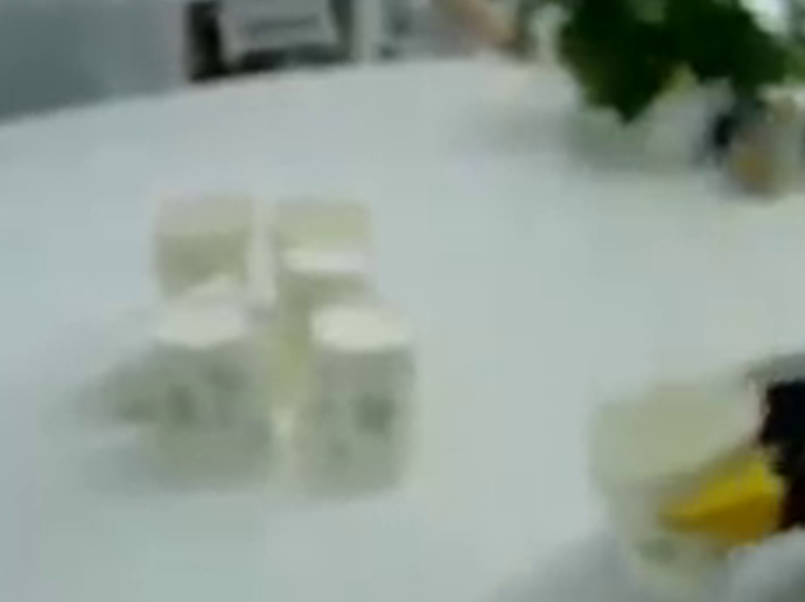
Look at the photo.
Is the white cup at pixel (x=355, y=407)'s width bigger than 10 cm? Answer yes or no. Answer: No.
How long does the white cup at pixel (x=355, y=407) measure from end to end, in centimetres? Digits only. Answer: 9.4
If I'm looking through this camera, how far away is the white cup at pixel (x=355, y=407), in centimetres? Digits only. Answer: 36.0
